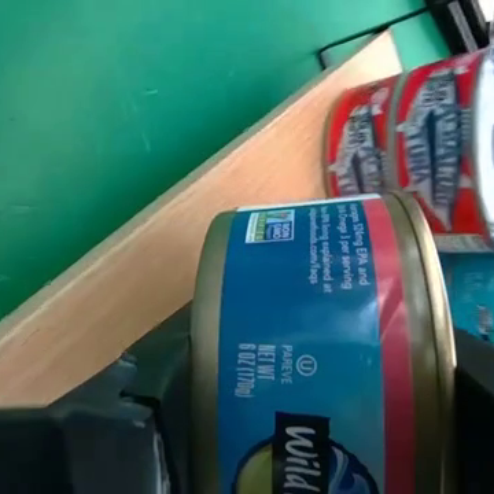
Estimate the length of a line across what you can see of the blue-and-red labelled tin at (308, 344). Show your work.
Actual span: about 4.3 cm
Opposite edges: (192, 344), (452, 344)
Span in pixels = 452 - 192 = 260 px
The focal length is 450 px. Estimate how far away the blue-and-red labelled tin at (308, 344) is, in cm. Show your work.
Depth = focal length * actual span / span in pixels = 450 * 4.3 / 260 = 7.4 cm
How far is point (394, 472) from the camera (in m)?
0.07
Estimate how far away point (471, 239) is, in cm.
17.7
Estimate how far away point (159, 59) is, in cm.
19.0
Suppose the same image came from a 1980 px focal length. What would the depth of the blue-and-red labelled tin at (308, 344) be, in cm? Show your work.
Depth = focal length * actual span / span in pixels = 1980 * 4.3 / 260 = 32.7 cm
